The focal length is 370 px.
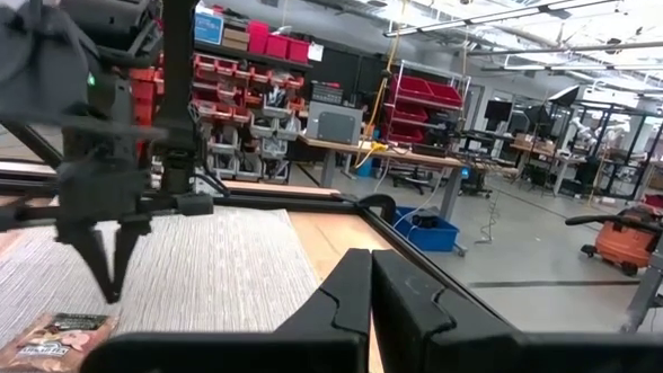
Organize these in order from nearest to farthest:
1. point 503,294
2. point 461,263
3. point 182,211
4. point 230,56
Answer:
point 182,211 → point 230,56 → point 503,294 → point 461,263

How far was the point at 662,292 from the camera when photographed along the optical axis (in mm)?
2258

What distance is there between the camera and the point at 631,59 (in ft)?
16.586

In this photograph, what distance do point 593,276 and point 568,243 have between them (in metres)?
0.789

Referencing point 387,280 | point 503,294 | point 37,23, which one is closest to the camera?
point 387,280

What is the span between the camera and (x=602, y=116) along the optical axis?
4.888 metres

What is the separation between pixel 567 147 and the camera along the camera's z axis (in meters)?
5.002

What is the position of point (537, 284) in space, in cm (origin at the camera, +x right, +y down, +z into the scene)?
(152.5, 72.8, 263.5)

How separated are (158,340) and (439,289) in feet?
0.180

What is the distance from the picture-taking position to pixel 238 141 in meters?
2.230

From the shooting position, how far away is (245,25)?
2100 millimetres

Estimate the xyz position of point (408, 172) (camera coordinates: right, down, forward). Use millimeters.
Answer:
(965, -166, 4520)

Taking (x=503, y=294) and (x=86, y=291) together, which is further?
(x=503, y=294)

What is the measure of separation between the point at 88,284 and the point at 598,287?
3413mm

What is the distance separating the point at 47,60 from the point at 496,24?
5.717 m

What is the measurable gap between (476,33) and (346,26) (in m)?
1.823

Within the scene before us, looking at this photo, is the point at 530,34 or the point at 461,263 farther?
the point at 530,34

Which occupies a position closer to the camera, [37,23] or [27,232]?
[37,23]

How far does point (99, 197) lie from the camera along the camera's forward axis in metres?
0.277

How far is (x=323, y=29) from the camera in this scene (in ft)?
16.593

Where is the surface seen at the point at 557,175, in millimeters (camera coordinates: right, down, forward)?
(3270, -161, 5172)

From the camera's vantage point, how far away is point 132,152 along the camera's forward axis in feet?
1.009

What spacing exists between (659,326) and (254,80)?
9.495 feet
